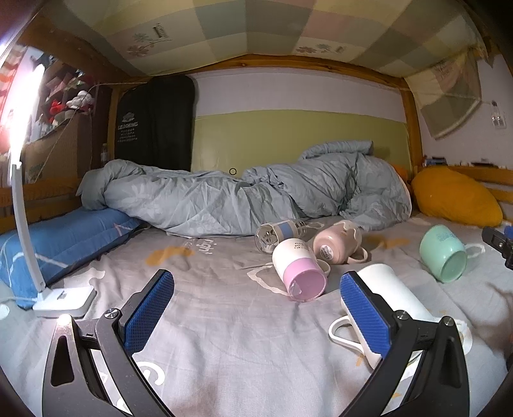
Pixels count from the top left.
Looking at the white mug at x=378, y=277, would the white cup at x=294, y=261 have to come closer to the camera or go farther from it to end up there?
closer
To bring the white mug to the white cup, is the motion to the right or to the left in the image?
left
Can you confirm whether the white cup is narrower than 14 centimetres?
yes
